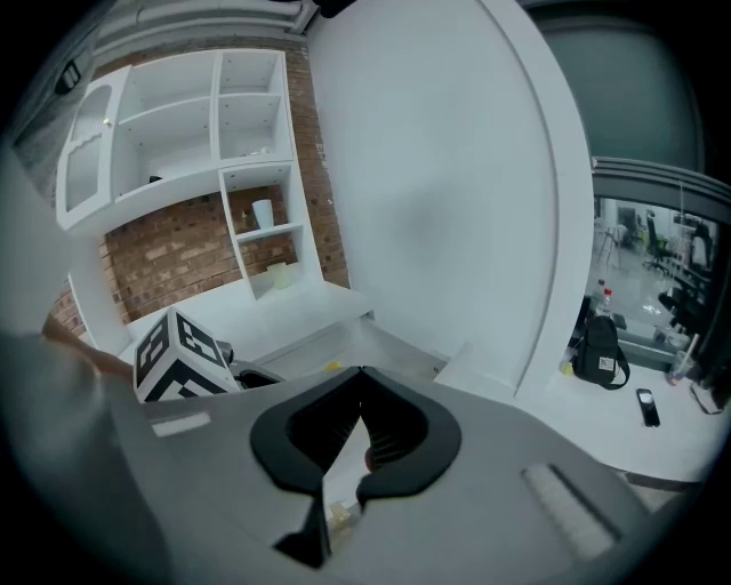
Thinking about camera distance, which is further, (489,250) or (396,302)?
(396,302)

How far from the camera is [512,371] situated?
50.3cm

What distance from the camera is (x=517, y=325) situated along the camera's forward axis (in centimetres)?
45.4

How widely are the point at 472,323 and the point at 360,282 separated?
2.295ft

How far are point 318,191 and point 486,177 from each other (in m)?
0.892

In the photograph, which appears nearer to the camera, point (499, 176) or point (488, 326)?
point (499, 176)

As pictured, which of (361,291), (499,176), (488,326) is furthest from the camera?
(361,291)

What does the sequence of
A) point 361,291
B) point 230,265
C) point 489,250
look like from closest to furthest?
point 489,250
point 230,265
point 361,291

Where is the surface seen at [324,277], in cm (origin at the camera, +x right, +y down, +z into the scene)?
(-26.4, -7.9, 109.9)

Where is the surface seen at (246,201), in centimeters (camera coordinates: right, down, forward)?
(-61.4, -45.1, 73.0)

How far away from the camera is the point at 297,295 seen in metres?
0.596

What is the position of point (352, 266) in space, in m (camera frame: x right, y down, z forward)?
(-0.088, -0.147, 1.119)

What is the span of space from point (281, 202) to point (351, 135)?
507 mm

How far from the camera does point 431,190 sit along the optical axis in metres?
0.538

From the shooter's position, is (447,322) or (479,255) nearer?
(479,255)

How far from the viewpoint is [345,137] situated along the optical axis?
2.402 ft

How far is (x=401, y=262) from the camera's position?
0.775 meters

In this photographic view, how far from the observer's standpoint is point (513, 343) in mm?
481

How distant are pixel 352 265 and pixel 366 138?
2.349ft

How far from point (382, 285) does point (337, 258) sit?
1.222 feet

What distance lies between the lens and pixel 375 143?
62.2 centimetres

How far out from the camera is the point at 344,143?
0.753 meters

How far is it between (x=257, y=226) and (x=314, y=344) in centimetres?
74.7
